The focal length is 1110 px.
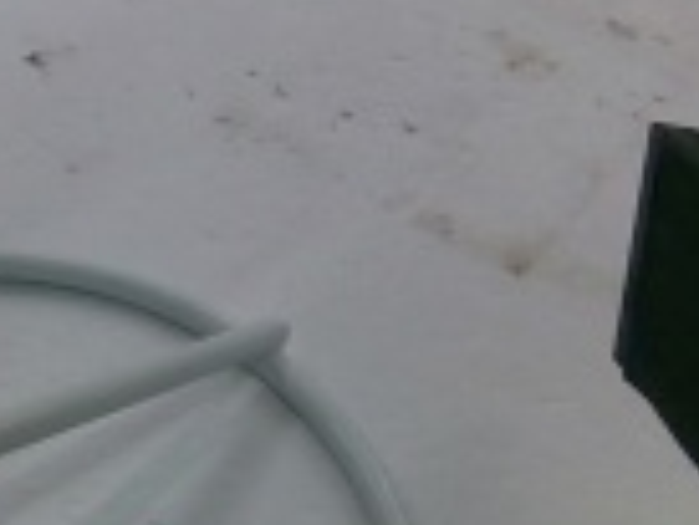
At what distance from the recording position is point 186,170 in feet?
0.777

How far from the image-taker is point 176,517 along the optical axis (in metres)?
0.171

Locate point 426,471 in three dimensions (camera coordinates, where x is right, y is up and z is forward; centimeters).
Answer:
(1.1, -3.2, 18.5)

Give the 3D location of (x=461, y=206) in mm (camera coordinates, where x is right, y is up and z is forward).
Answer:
(22, 12, 240)

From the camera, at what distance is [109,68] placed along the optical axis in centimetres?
26.4

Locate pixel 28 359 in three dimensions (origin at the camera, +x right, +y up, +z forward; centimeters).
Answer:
(-5.6, -1.7, 19.0)

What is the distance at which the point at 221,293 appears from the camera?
209mm

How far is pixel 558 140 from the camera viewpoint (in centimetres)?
26.3

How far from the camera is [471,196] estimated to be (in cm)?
24.2

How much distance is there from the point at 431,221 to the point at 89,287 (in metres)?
0.072

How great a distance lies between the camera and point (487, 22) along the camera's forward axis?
0.991 feet

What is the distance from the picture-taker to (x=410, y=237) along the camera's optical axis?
9.04 inches

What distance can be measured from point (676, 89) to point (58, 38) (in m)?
0.152

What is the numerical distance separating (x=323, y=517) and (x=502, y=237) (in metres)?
0.080

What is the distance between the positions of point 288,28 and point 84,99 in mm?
63

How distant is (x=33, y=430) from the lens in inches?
6.68

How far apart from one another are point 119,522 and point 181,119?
11.0 cm

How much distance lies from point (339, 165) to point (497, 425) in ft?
0.241
